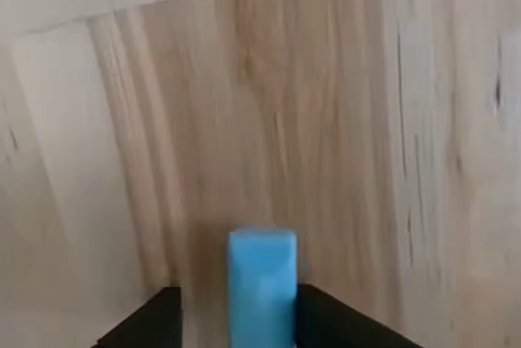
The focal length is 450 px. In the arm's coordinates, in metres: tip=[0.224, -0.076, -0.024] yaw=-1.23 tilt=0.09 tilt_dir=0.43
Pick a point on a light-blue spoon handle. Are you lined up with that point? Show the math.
Light-blue spoon handle: pixel (263, 276)
Where the gripper would land: (243, 303)
Gap right in the image ≈ 0.002 m
Gap up in the image ≈ 0.014 m
Image right, in the arm's axes = (cos(yaw), sin(yaw)) = (cos(-1.23), sin(-1.23)) = (0.334, -0.942)
Image up, in the arm's axes = (-sin(yaw), cos(yaw)) = (0.942, 0.334)
Move = gap right · image right + gap up · image up = 0.002 · (0.334, -0.942) + 0.014 · (0.942, 0.334) = (0.014, 0.003) m
New position = tip + move = (0.224, -0.076) + (0.014, 0.003) = (0.238, -0.073) m
Length of the move = √(0.014² + 0.003²) = 0.014 m
Lined up (within 0.02 m)? 0.014 < 0.02, so yes
